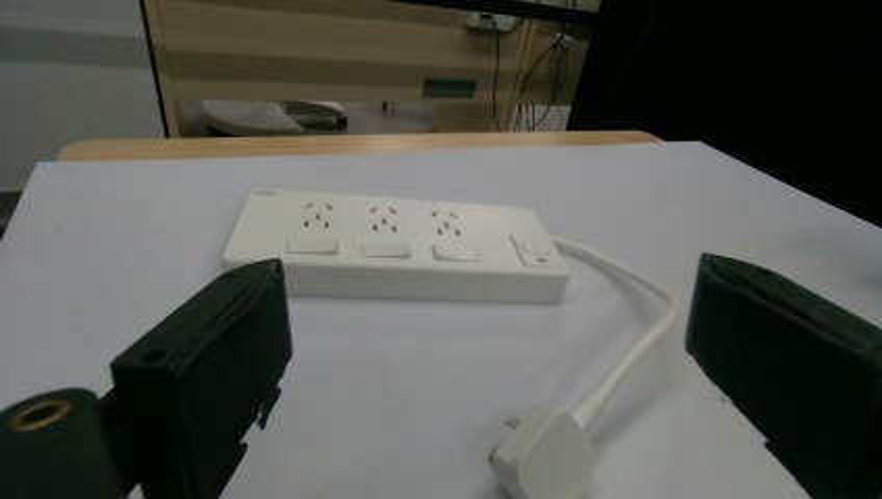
What is the maximum extent of the white power strip at column 362, row 246 in centimetres? around 21.0 cm
What's the 3D distance the white plug at column 543, row 460 to the white power strip at column 362, row 246 in centimetres? around 16.1 cm
Do you think the white power strip at column 362, row 246 or the white plug at column 543, row 460 is closer to the camera? the white plug
